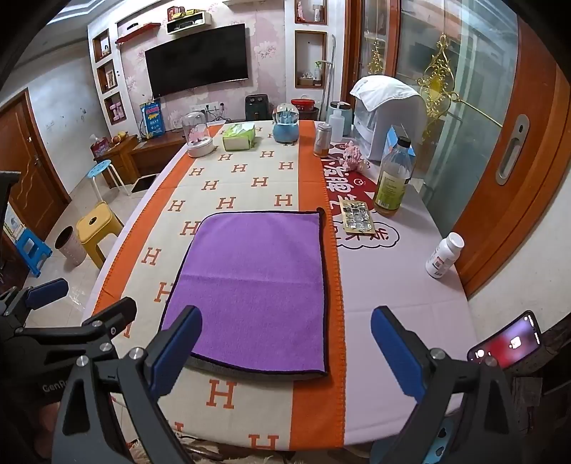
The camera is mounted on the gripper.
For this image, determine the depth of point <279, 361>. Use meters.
Around 0.302 meters.

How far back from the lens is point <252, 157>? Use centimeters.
Around 69.8 centimeters.

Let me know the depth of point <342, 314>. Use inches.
Around 13.9 inches.

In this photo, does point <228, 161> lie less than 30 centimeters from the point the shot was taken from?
No.

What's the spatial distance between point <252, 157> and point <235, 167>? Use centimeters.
Around 8.0 centimeters.

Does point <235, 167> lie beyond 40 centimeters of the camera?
Yes.

